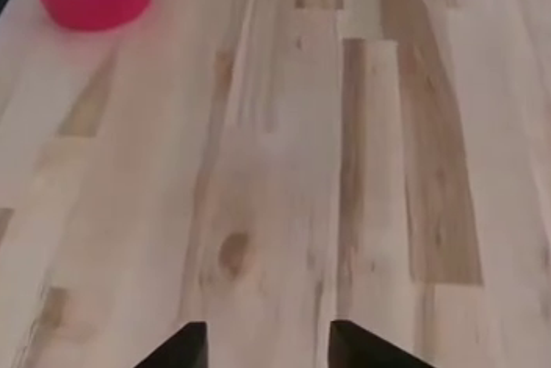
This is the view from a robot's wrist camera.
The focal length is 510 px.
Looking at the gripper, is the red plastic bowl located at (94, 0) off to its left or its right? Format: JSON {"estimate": "left"}
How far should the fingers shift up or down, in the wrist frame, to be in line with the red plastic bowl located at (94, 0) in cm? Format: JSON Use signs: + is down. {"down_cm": -10.8}
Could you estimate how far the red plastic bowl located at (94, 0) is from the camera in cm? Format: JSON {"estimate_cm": 43.1}
